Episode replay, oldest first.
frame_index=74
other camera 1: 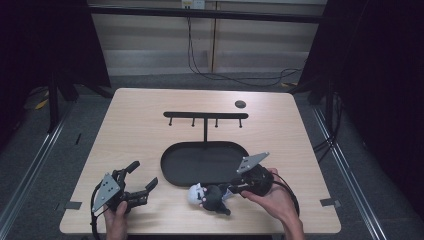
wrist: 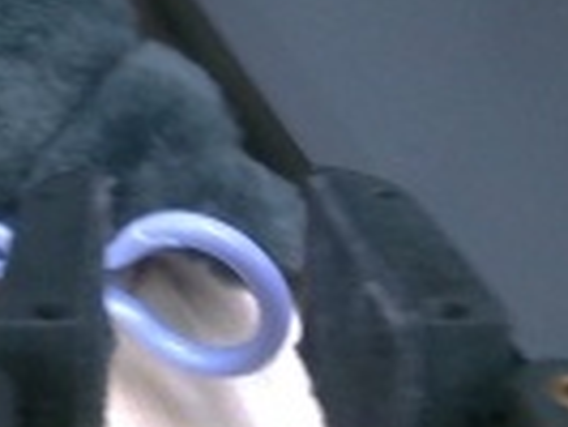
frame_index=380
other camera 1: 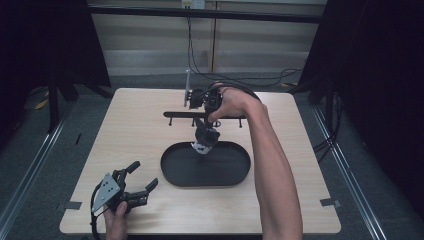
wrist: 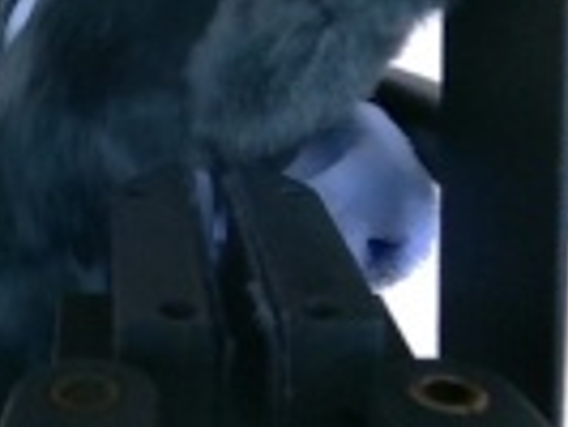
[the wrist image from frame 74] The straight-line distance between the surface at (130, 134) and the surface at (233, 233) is 0.03 m.
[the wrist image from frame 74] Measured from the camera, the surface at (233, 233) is 0.12 m away.
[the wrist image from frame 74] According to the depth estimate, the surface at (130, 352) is 0.16 m from the camera.
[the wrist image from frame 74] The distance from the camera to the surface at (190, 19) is 0.17 m.
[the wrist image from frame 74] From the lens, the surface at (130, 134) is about 0.14 m away.
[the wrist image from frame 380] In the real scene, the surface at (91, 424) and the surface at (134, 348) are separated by 0.01 m, point to point.
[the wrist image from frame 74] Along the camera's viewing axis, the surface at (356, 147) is 0.17 m out.
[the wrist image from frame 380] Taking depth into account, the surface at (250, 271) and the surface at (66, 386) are 0.02 m apart.
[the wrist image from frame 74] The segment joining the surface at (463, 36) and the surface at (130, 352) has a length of 0.08 m.
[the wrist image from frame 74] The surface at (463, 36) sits 0.18 m from the camera.
